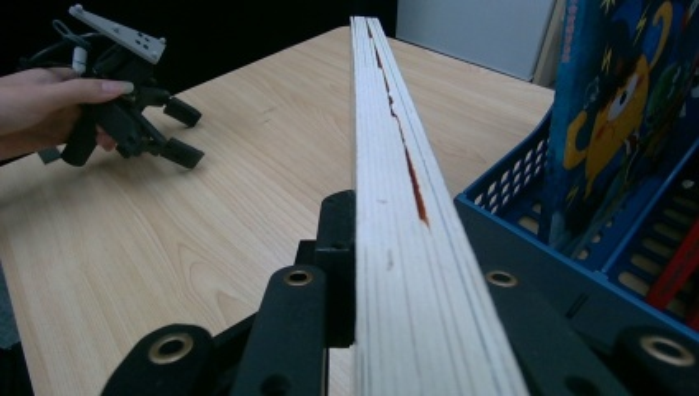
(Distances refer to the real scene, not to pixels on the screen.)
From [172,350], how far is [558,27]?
5.476 feet

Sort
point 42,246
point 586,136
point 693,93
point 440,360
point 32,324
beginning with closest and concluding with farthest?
point 440,360 < point 586,136 < point 32,324 < point 693,93 < point 42,246

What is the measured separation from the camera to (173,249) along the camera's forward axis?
0.321 metres

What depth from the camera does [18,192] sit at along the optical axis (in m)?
0.395

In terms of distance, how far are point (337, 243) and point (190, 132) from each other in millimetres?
428

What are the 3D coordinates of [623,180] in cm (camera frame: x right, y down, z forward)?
(22.0, -1.4, 28.2)

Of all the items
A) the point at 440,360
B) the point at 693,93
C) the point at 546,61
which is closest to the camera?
the point at 440,360

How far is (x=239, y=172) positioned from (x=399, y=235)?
344 mm

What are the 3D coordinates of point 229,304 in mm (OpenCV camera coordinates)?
(-92, 82, 278)

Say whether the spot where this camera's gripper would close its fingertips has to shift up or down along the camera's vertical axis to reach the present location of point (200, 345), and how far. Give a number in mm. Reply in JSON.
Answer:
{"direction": "down", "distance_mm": 17}

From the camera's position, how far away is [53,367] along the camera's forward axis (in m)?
0.253

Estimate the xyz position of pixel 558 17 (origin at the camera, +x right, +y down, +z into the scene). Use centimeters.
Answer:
(78.0, -67.3, 131.3)

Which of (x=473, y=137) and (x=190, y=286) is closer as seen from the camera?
(x=190, y=286)

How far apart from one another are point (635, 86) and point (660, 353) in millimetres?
230

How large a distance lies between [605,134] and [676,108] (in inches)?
5.67

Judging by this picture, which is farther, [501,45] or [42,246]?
[501,45]

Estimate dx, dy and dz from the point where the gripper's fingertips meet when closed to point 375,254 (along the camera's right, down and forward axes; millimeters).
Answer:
(-4, 3, -40)

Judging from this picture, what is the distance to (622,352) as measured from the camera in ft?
0.201

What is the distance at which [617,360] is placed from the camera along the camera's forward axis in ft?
0.205

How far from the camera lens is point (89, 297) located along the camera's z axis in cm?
29.1

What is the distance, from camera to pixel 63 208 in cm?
37.1

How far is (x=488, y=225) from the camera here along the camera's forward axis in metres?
0.210

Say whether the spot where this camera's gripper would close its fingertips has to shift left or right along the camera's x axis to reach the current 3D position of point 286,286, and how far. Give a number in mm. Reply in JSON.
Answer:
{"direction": "left", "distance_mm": 22}

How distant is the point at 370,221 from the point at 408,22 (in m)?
1.966

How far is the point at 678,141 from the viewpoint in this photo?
328 millimetres

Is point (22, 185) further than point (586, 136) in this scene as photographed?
Yes

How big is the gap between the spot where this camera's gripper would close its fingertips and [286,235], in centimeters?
22.4
